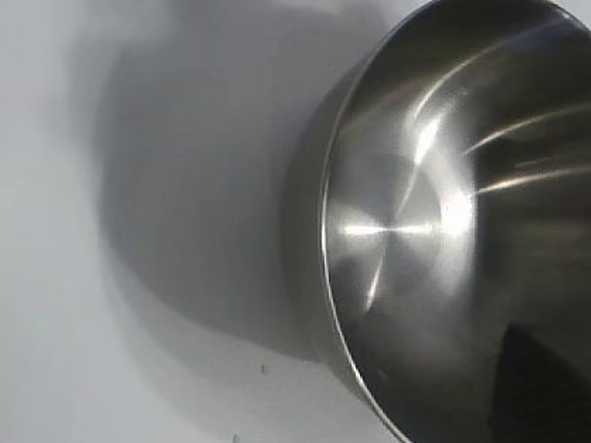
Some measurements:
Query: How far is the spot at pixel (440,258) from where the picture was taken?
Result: 394 mm.
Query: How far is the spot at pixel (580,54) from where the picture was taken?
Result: 328 mm.
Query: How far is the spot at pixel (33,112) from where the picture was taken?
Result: 311 mm.
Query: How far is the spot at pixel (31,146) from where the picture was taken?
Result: 311 mm.
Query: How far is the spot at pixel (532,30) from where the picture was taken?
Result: 323 mm.
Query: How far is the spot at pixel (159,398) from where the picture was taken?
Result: 346 mm.
